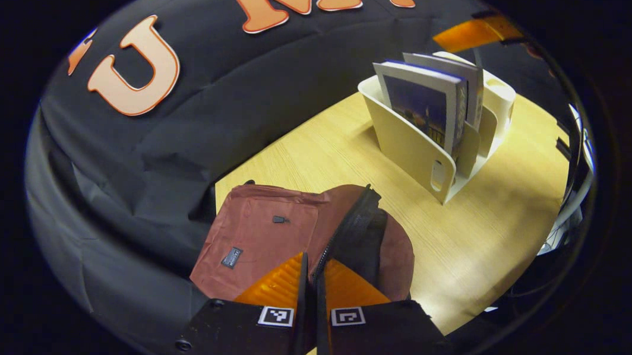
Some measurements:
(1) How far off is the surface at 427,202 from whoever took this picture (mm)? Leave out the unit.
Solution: 330
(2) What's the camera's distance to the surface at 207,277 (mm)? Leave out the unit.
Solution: 261
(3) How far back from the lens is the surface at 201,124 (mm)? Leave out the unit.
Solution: 457
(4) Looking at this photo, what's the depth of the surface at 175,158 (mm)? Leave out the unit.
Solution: 495
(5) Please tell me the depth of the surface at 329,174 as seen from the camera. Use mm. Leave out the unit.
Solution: 475
